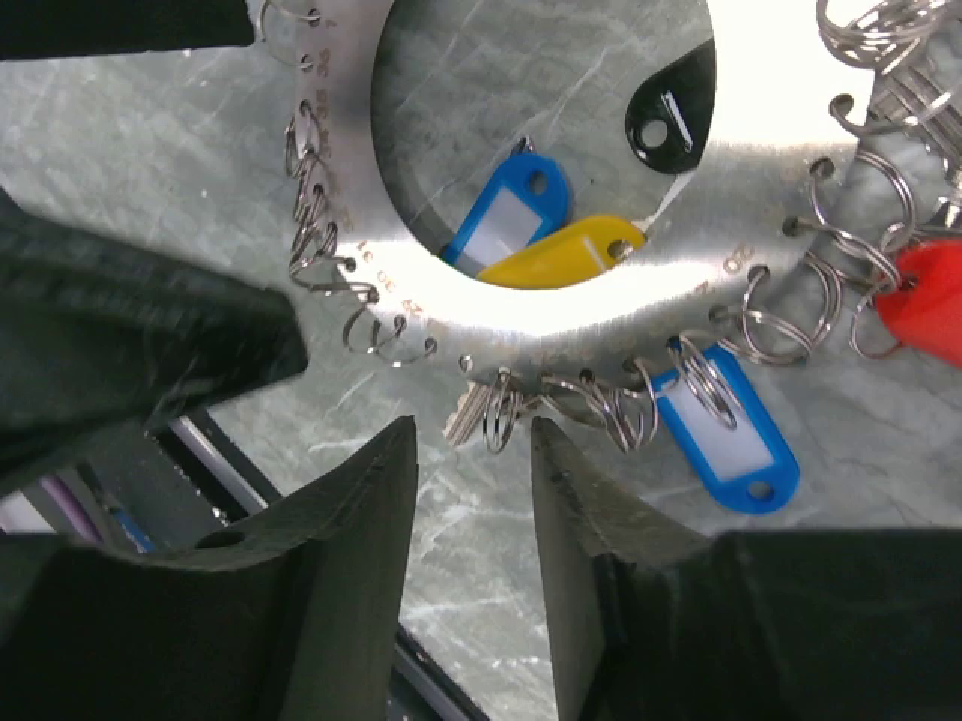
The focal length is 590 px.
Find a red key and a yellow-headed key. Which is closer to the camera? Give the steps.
Red key: pixel (923, 314), depth ≈ 11.7 cm
Yellow-headed key: pixel (573, 256), depth ≈ 14.3 cm
Comparison: 11.7 < 14.3
Answer: red key
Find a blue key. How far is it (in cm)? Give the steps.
Position in the image: (522, 206)
Opposite edges: (485, 268), (554, 161)
Apparent size = √((554 - 485)² + (268 - 161)²) = 127 px
Actual size ≈ 3.3 cm
Depth = focal length · actual size / apparent size = 590 · 3.3 / 127 = 15.3 cm
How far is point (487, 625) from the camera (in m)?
0.205
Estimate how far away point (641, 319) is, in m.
0.140
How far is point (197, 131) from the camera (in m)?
0.197
